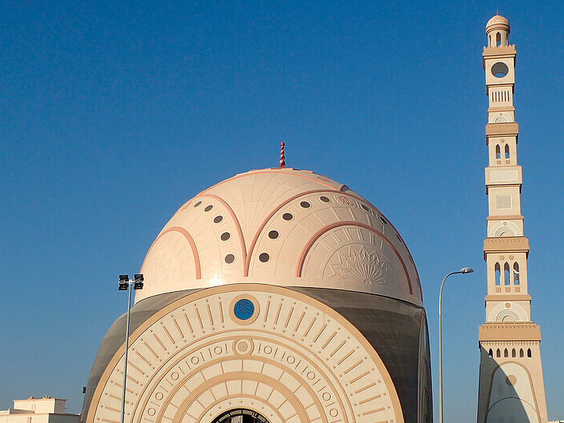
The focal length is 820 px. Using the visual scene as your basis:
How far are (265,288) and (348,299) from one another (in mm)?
5046

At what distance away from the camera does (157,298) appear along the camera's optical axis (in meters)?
46.4

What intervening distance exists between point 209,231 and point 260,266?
13.8 feet

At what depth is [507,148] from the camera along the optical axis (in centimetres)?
5393

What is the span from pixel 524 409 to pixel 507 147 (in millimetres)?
17382

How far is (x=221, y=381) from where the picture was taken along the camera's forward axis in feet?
130

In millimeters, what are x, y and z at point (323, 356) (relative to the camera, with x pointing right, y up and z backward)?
(2005, -7042, -39223)

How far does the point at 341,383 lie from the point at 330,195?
43.8 feet

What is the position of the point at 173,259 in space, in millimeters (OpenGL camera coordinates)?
(-6359, -2823, -47637)

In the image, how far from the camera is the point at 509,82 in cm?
5510

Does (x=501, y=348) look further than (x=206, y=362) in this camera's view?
Yes

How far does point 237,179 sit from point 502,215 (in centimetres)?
1706

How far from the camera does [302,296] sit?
133 feet

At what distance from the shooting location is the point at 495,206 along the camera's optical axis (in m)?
52.5

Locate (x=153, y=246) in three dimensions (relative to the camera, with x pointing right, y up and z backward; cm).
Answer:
(-800, -217, -5076)

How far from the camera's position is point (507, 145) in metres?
54.0

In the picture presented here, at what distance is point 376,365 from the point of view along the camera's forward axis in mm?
39009

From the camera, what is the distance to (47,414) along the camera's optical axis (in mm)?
69474

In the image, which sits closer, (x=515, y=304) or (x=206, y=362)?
(x=206, y=362)

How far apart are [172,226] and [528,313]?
72.7ft

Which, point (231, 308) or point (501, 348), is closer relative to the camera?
point (231, 308)
